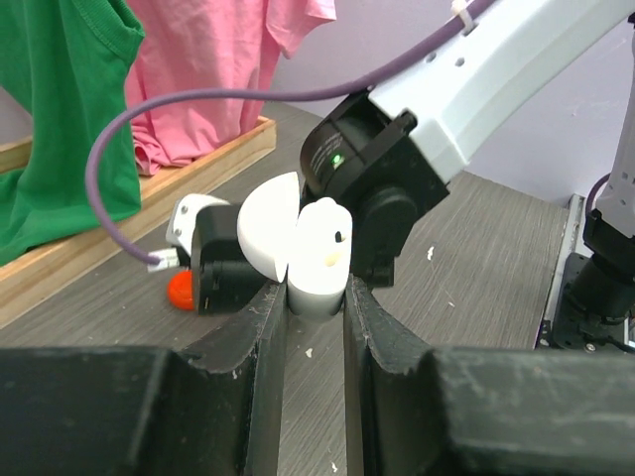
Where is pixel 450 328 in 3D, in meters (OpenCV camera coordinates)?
(0.147, 0.097, 0.427)

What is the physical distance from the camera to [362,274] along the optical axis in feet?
0.765

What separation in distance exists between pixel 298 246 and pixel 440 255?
1.409 ft

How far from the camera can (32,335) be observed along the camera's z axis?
0.361 metres

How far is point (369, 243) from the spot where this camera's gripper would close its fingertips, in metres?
0.072

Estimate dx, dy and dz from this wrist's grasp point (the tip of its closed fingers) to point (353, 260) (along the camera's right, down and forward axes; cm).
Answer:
(2.3, -0.6, 6.9)

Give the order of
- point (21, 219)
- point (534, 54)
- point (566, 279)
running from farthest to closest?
point (566, 279) > point (21, 219) > point (534, 54)

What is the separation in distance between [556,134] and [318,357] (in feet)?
1.929

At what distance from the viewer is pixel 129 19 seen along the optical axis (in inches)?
12.09

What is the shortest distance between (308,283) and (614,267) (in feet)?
1.420

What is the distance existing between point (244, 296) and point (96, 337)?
8.72 inches

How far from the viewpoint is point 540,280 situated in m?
0.511

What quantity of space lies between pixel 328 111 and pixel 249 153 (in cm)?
30.9

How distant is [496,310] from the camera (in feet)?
1.501

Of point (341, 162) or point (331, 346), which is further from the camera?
point (331, 346)

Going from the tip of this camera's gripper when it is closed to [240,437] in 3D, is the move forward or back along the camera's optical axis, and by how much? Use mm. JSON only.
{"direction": "back", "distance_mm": 84}

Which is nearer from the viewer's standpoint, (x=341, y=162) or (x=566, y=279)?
(x=341, y=162)

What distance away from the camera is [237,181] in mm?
607

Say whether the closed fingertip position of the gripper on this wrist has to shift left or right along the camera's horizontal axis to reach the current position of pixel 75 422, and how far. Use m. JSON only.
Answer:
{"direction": "left", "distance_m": 0.017}

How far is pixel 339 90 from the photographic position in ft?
0.811

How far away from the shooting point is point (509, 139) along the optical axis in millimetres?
713

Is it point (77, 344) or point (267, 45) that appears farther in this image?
point (267, 45)

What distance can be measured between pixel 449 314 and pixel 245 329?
395 mm

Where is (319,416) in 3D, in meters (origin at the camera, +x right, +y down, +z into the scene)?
(0.002, 0.152, 0.335)

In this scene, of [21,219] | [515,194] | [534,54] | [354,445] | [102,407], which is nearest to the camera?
[102,407]

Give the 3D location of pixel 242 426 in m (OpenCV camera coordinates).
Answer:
(-0.012, 0.031, 0.064)

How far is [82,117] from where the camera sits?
1.163 feet
